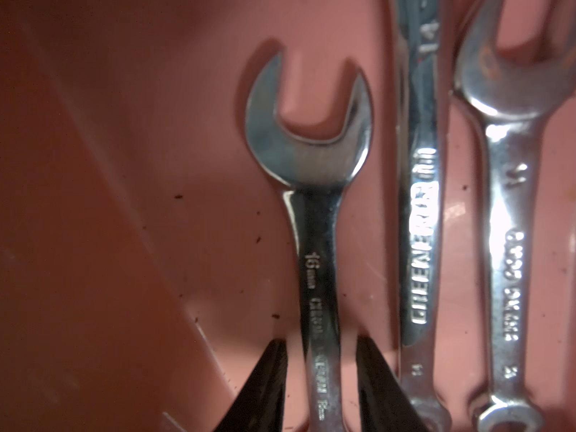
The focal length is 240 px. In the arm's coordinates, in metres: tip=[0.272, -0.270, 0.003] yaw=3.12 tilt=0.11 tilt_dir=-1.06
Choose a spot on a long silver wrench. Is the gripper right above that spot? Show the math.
Long silver wrench: at (423, 24)
Where the gripper would land: (323, 349)
Error right in the picture ≈ 0.022 m
Error up in the picture ≈ 0.098 m
Picture right, in the arm's axes = (cos(yaw), sin(yaw)) = (cos(3.12), sin(3.12)) = (-1.000, 0.022)
Picture up, in the arm's axes = (-sin(yaw), cos(yaw)) = (-0.022, -1.000)
Move = error right · picture right + error up · picture up = 0.022 · (-1.000, 0.022) + 0.098 · (-0.022, -1.000) = (-0.024, -0.098) m
New position = tip + move = (0.272, -0.270) + (-0.024, -0.098) = (0.248, -0.368) m
Distance to move = √((-0.024)² + (-0.098)²) = 0.101 m
Lined up (within 0.02 m)? 0.101 ≥ 0.02, so no
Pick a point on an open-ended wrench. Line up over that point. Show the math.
Open-ended wrench: at (512, 96)
Where the gripper would land: (323, 349)
Error right in the picture ≈ 0.044 m
Error up in the picture ≈ 0.085 m
Picture right, in the arm's axes = (cos(yaw), sin(yaw)) = (cos(3.12), sin(3.12)) = (-1.000, 0.022)
Picture up, in the arm's axes = (-sin(yaw), cos(yaw)) = (-0.022, -1.000)
Move = error right · picture right + error up · picture up = 0.044 · (-1.000, 0.022) + 0.085 · (-0.022, -1.000) = (-0.046, -0.084) m
New position = tip + move = (0.272, -0.270) + (-0.046, -0.084) = (0.226, -0.354) m
Distance to move = √((-0.046)² + (-0.084)²) = 0.096 m
Already lined up (within 0.02 m)? 0.096 ≥ 0.02, so no
